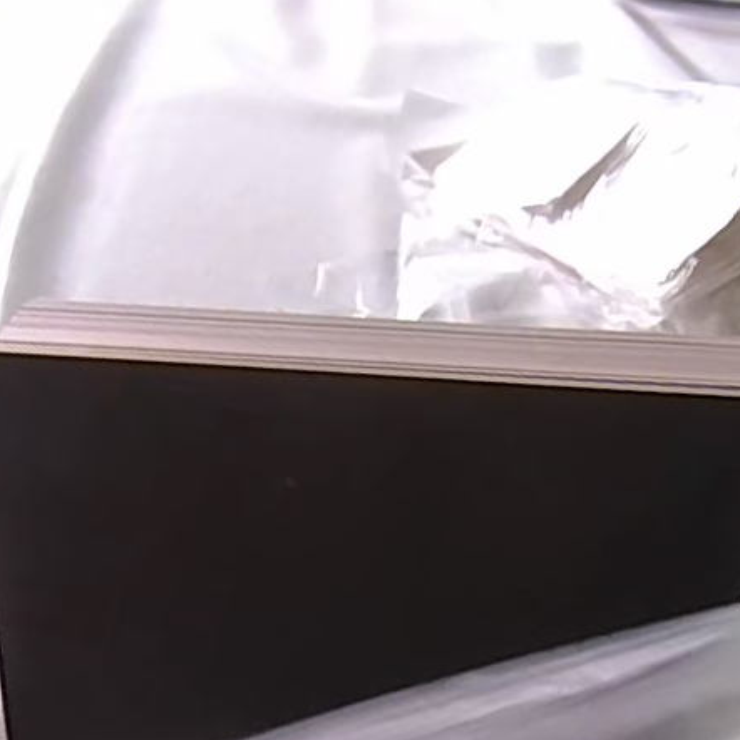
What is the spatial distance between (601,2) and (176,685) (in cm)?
86.7

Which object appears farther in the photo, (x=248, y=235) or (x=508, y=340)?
(x=248, y=235)

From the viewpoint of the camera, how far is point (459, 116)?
74.9 cm

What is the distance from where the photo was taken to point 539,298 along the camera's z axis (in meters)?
0.621

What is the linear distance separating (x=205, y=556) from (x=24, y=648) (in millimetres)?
69

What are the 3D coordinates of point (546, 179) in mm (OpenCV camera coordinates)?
(125, -133, 687)

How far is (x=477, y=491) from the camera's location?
32.0 centimetres

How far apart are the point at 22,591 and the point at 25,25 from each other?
2.254 feet

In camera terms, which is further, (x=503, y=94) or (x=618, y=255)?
(x=503, y=94)

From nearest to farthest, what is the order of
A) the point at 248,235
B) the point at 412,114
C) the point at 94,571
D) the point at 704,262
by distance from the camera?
the point at 94,571 → the point at 704,262 → the point at 248,235 → the point at 412,114

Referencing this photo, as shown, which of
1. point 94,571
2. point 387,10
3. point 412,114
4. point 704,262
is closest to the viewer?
point 94,571

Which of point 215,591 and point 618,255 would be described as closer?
point 215,591

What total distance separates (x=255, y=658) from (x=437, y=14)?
2.554 ft

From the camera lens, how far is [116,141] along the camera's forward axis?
754 mm

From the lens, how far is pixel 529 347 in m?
0.329

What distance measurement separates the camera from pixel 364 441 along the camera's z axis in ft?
1.047

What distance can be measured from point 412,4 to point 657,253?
463mm

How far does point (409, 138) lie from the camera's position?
0.753 m

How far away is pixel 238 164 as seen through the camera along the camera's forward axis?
754 millimetres

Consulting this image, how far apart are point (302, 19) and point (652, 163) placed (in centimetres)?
40.9

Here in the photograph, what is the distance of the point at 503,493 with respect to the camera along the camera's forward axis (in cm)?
31.9

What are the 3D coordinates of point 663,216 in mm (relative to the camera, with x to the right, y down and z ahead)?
(195, -100, 639)

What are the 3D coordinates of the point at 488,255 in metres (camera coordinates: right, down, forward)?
(0.081, -0.077, 0.660)
